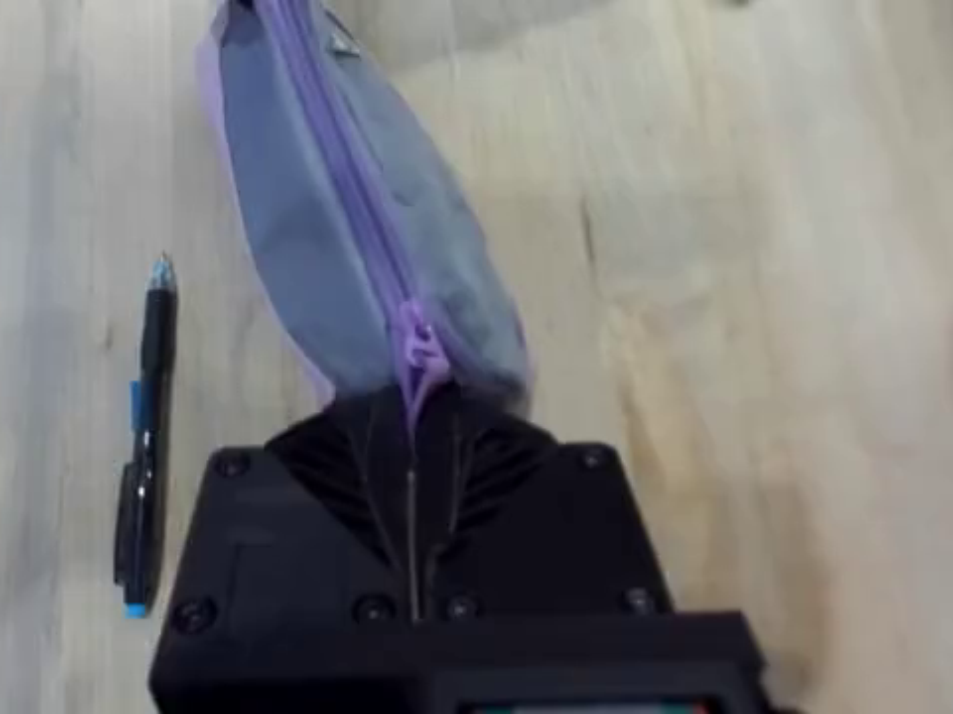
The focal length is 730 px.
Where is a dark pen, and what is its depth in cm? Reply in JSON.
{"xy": [141, 506], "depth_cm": 29.0}
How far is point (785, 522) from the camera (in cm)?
27.7
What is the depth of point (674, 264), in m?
0.306
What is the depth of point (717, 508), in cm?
28.0
